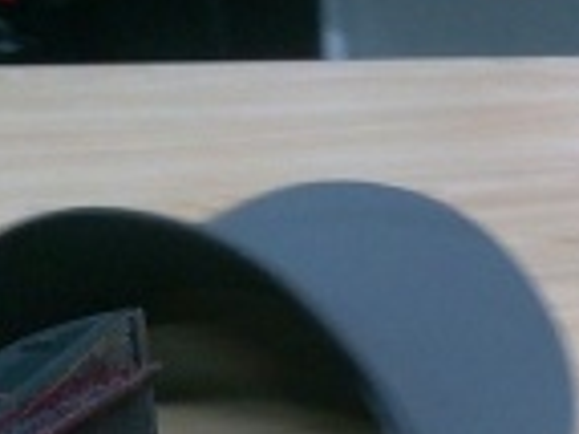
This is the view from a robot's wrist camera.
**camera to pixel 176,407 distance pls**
9.8 inches

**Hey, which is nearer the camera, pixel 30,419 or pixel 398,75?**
pixel 30,419

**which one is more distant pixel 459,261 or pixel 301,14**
pixel 301,14

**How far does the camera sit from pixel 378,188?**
11.4 inches

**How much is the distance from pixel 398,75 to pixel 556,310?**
10.6 inches

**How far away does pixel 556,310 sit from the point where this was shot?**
11.1 inches

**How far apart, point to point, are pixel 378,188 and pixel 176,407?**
3.7 inches

